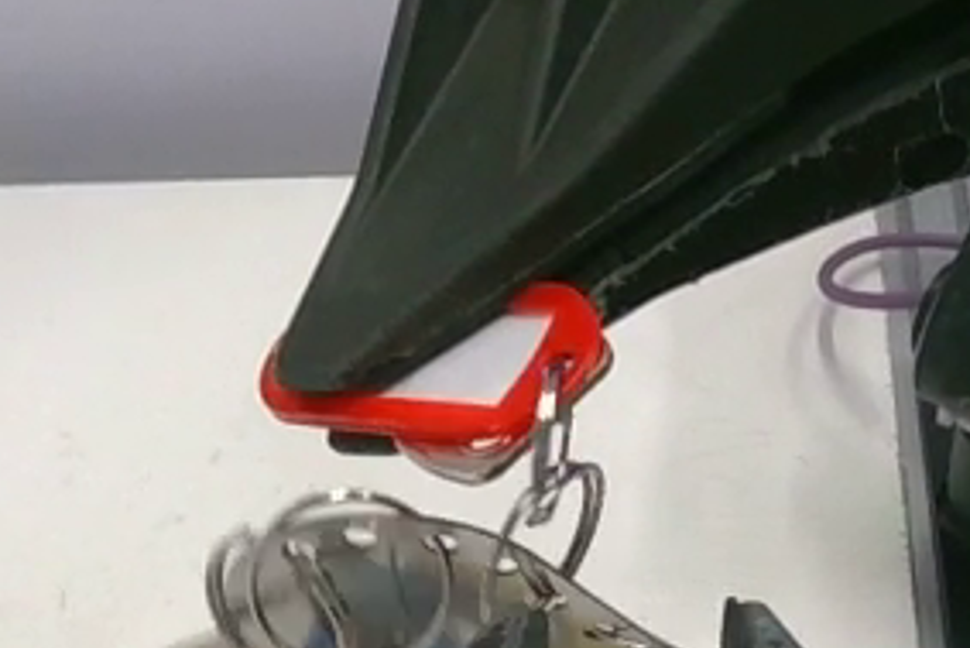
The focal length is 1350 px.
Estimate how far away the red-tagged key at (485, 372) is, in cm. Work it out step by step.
True size: about 3.9 cm
Opposite edges: (282, 420), (605, 344)
Apparent size = sqrt((605 - 282)^2 + (420 - 344)^2) = 332 px
Distance = focal length * true size / apparent size = 1350 * 3.9 / 332 = 15.9 cm
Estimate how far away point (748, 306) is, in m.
0.643
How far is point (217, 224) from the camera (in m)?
0.709
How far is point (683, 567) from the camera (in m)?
0.541
